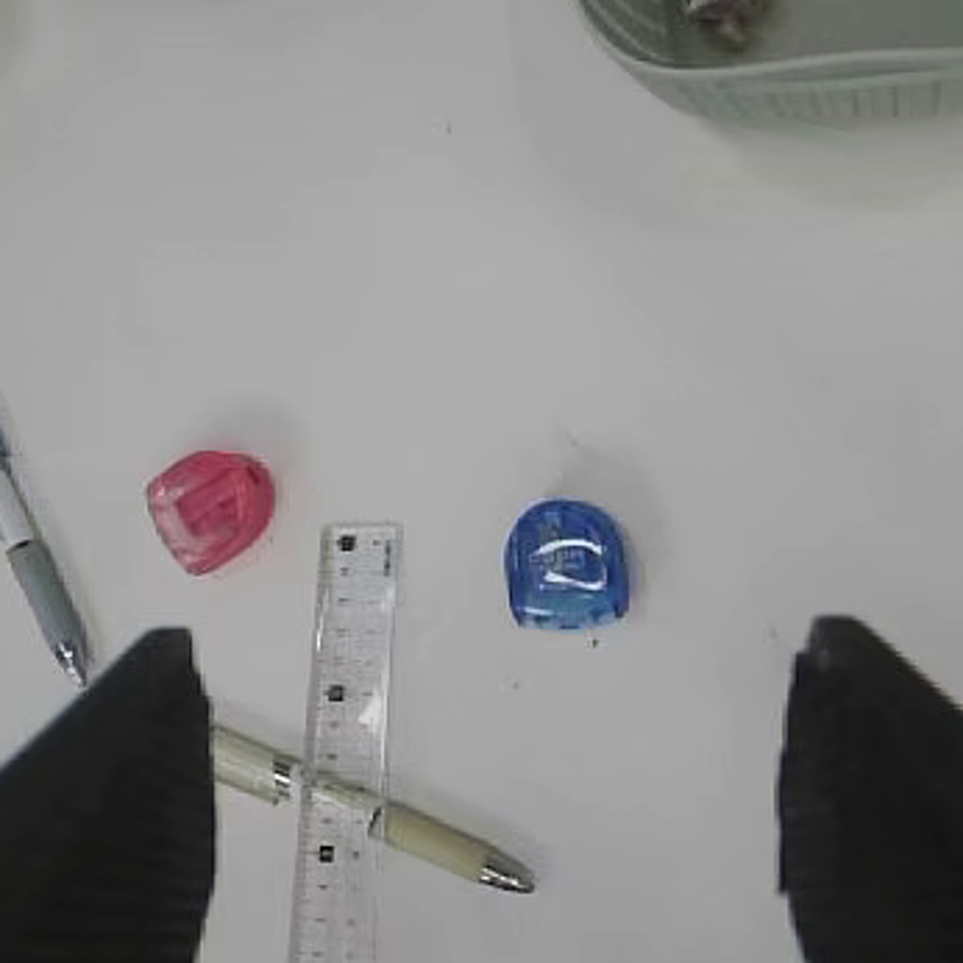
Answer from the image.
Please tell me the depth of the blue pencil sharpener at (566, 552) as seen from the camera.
Looks like 0.426m.

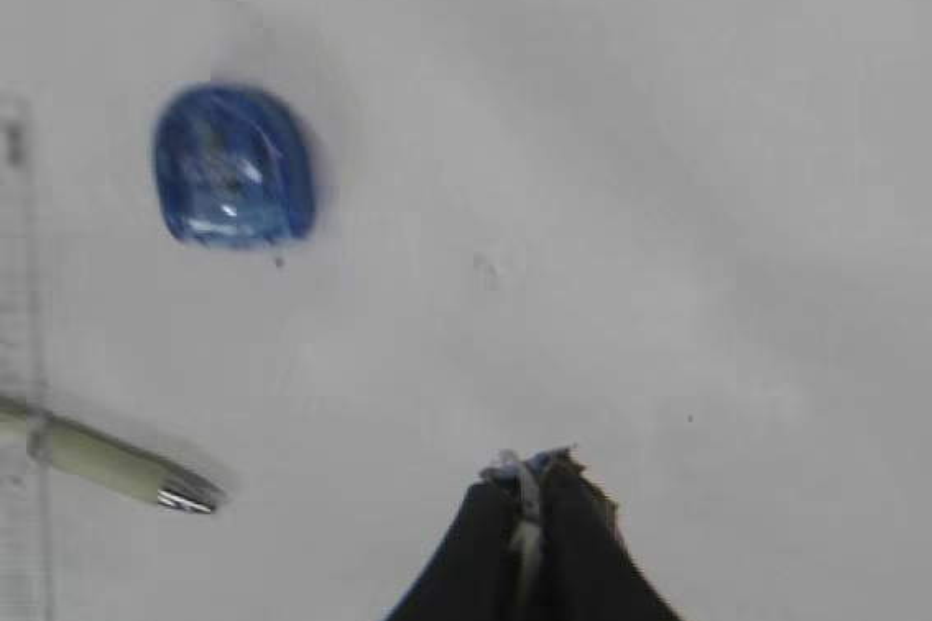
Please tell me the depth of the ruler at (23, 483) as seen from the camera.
Looks like 0.252m.

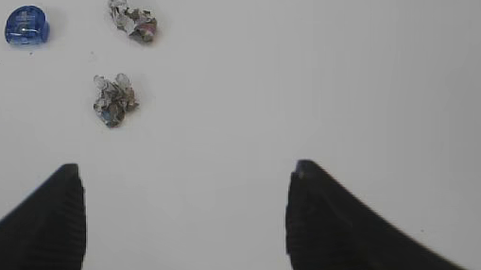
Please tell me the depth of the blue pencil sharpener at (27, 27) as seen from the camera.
Looks like 0.436m.

